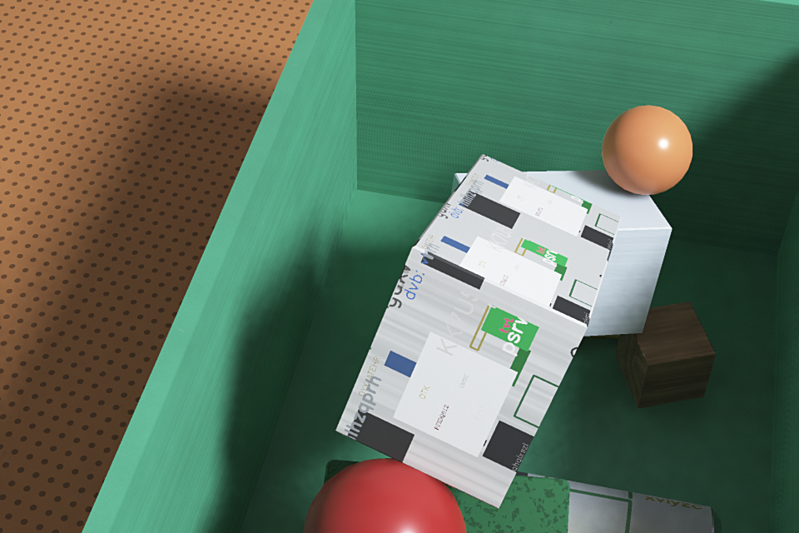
What's the spatial distance between the box @ 482,329 and the ball @ 647,150 (meters)? No need to be exact. -> 0.19
How far apart are the cube @ 667,356 and the point at 515,38 in real space, point to point (meters)? No need to be exact. -> 0.18
Distance between the point at 645,269 and the point at 434,48 please
I need it in meters. No need to be exact. -> 0.16
